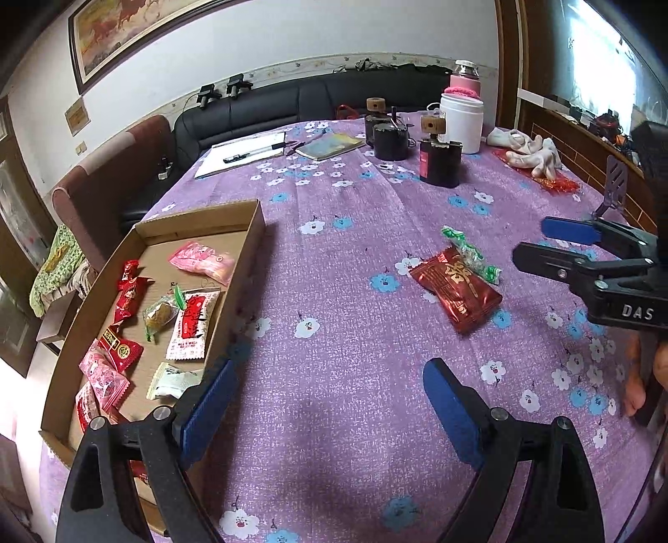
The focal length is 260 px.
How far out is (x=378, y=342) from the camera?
17.7 cm

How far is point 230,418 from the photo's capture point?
14.9cm

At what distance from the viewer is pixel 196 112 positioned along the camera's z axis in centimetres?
111.6

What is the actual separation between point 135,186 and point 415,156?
1.457m

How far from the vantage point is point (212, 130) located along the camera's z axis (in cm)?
116.0

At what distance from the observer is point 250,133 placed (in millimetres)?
1193

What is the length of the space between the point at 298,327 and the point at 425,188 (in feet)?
0.773

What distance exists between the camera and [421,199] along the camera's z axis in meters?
0.281

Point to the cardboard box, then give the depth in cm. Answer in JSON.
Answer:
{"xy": [251, 234], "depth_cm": 22.5}

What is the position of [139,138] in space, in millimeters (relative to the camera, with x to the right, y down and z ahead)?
(-1129, -888, 999)

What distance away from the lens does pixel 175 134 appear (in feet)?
3.787

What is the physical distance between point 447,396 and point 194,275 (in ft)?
0.817

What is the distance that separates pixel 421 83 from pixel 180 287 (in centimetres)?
156.5

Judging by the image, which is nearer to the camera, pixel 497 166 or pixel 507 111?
pixel 497 166

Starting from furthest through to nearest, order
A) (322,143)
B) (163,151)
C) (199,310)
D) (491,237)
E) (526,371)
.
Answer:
(163,151) → (322,143) → (491,237) → (199,310) → (526,371)

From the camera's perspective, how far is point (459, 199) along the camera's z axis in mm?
276

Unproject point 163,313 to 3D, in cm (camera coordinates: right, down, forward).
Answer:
(-14.8, 2.2, 19.2)

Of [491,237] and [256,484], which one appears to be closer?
[256,484]
